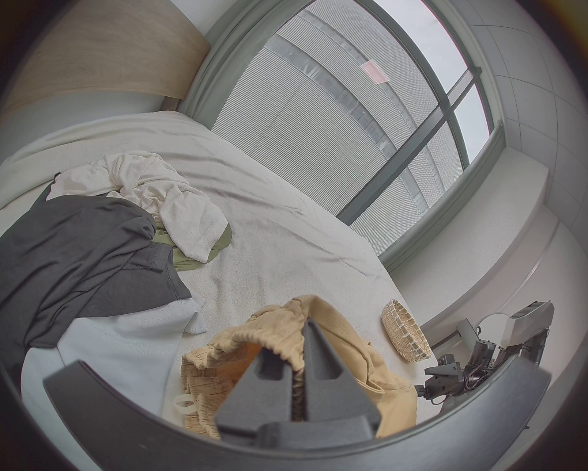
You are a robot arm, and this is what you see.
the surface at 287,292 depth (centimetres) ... 33.2
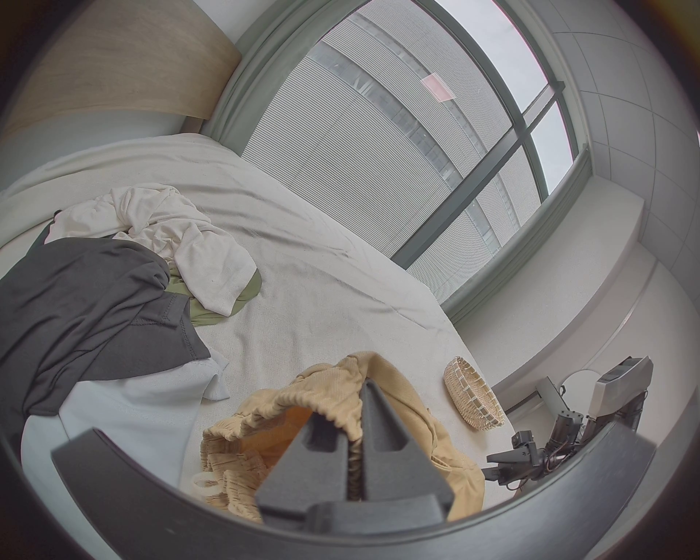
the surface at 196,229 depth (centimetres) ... 24.4
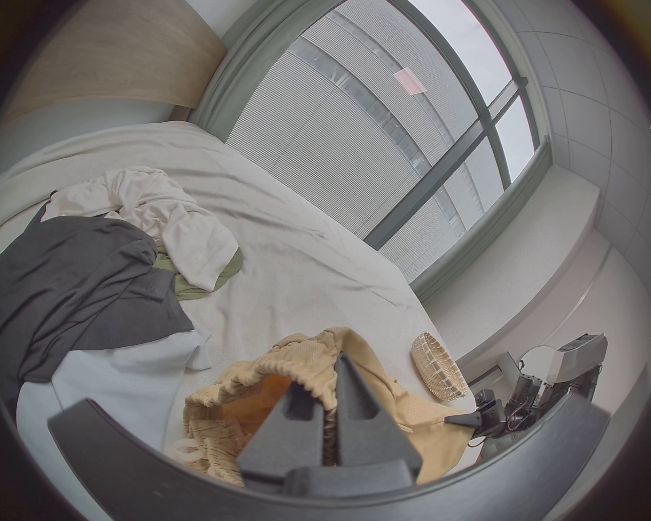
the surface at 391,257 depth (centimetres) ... 156.1
